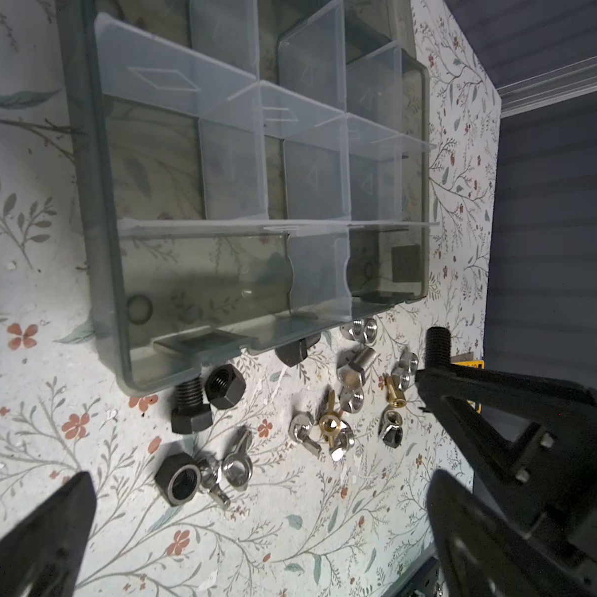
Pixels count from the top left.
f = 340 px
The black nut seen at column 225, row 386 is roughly 1.0 in across.
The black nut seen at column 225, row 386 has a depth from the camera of 8.1 in.
